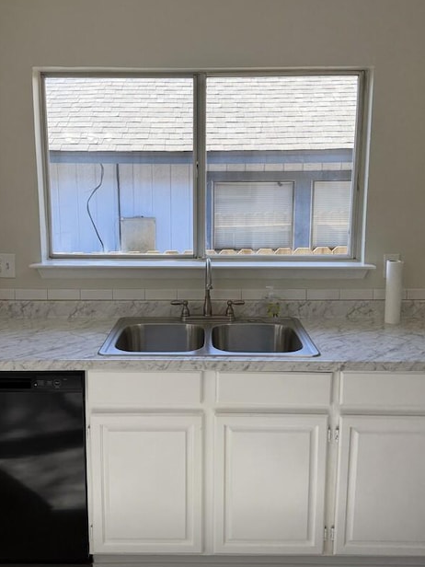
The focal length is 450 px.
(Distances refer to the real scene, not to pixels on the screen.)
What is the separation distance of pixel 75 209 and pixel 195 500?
1.47 metres

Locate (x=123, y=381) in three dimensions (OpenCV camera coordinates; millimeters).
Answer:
(-347, 379, 1779)

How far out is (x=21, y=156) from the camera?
2.16 m

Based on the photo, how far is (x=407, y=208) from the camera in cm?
224

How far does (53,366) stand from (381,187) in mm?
1712

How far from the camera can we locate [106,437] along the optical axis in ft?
5.94

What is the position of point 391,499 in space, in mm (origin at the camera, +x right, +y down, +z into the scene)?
(712, 857, 1883)

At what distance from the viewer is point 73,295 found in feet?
7.53

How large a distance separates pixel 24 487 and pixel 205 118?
6.00 feet

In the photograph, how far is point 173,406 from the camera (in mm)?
1802

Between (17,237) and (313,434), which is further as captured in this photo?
(17,237)

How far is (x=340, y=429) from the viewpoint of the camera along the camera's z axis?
183cm

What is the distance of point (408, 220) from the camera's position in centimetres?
225

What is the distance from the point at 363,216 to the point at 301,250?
1.15 feet

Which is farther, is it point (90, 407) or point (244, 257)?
point (244, 257)

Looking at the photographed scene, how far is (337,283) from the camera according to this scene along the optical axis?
231cm

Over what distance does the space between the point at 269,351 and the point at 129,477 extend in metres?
0.85

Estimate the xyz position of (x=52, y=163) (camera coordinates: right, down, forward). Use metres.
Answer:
(-0.82, -0.62, 2.26)

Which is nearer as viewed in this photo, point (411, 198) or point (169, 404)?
point (169, 404)

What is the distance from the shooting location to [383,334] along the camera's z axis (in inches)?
82.1

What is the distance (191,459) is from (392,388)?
0.83m
